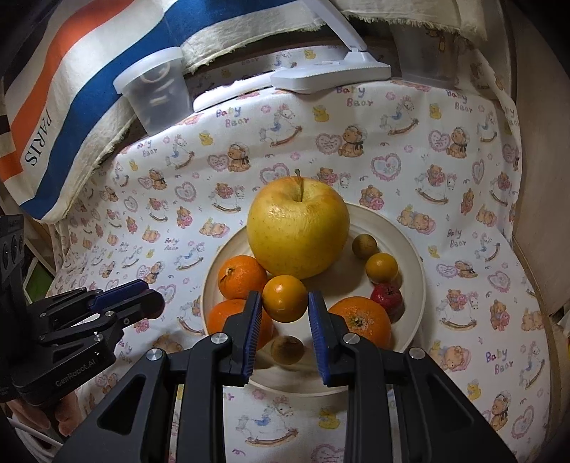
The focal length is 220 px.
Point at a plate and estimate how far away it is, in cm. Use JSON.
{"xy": [410, 256], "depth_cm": 17.0}
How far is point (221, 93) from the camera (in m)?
0.226
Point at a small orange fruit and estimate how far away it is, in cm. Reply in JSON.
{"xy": [285, 299], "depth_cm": 11.1}
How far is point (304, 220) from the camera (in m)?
0.154
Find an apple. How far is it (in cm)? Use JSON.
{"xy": [298, 228], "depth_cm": 15.4}
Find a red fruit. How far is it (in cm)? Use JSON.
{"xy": [387, 297], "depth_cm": 14.8}
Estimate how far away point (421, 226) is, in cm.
22.4
